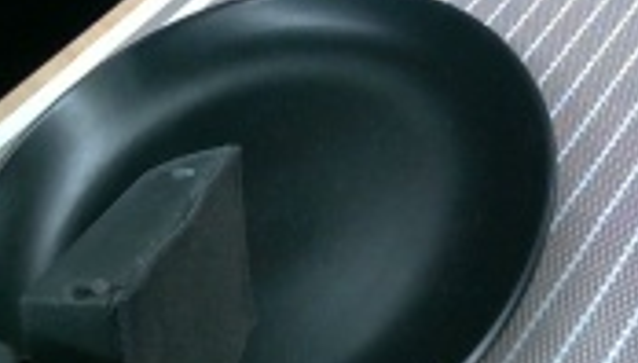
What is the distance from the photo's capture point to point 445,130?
280 millimetres

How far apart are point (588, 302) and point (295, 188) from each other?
11.3 cm

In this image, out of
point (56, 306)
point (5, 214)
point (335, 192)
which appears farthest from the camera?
point (5, 214)

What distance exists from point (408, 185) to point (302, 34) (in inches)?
3.48

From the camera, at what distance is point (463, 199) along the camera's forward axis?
0.26m

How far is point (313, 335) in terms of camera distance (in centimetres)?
25.4

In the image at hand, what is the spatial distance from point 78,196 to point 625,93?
20.9 cm

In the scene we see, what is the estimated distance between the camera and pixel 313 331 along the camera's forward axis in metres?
0.26

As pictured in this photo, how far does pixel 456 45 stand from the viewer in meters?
0.29

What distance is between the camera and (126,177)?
1.061ft

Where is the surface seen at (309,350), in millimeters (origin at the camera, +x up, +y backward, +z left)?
(-52, -251, 2)

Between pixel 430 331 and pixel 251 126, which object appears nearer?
pixel 430 331

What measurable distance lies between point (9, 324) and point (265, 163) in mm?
101

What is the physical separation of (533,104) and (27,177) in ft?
0.63

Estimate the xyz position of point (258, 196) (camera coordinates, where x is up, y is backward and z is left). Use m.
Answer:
(-0.005, -0.298, 0.021)

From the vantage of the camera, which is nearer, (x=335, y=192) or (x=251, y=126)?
(x=335, y=192)

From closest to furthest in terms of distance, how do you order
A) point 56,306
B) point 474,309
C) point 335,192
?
point 56,306 < point 474,309 < point 335,192

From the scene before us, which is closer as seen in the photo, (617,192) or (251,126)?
(617,192)

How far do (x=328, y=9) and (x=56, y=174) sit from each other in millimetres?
123

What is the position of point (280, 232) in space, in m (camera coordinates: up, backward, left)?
(-0.018, -0.284, 0.012)

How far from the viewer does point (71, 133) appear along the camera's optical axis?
1.088ft

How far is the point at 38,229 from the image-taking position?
31.2 cm

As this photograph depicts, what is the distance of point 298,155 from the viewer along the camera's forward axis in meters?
0.30
